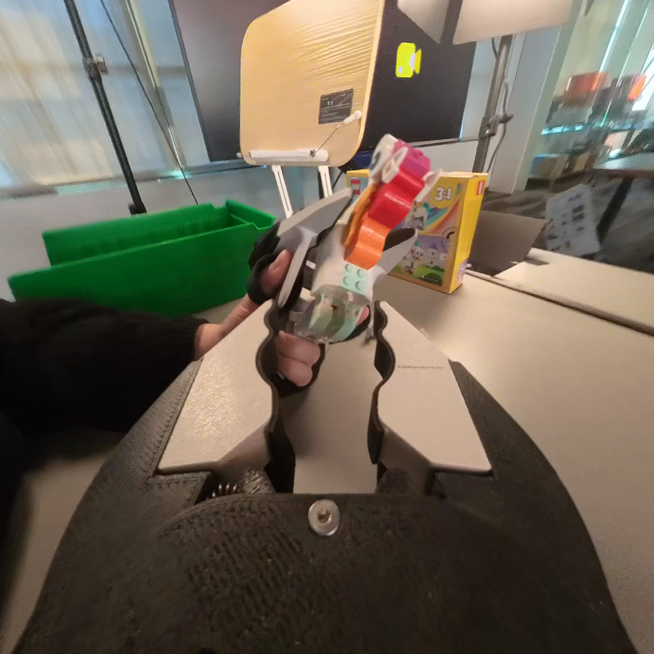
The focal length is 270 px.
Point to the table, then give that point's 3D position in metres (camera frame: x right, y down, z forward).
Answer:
(495, 354), at (0.168, 0.027, 0.273)

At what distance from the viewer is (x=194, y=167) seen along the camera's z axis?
7.760ft

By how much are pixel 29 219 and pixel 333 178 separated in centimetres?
219.4

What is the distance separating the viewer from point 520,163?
161.32 inches

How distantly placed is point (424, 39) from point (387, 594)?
2.172 metres

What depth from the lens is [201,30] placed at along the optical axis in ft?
3.410

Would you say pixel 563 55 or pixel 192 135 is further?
pixel 563 55

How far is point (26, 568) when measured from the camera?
15.6cm

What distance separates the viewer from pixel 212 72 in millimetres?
1109

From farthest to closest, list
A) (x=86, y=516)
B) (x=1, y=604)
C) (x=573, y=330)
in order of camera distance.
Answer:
(x=573, y=330), (x=1, y=604), (x=86, y=516)

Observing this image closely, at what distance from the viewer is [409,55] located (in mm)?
1456

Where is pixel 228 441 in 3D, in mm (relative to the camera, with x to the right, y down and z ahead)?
(-24, 28, 67)

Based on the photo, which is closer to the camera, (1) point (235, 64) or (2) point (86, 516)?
(2) point (86, 516)

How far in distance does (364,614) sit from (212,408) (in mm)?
56

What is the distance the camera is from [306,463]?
0.195m

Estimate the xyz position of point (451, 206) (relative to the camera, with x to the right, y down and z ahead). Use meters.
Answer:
(0.146, -0.142, 0.323)

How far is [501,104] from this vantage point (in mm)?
3850

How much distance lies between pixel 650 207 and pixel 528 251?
4561 millimetres
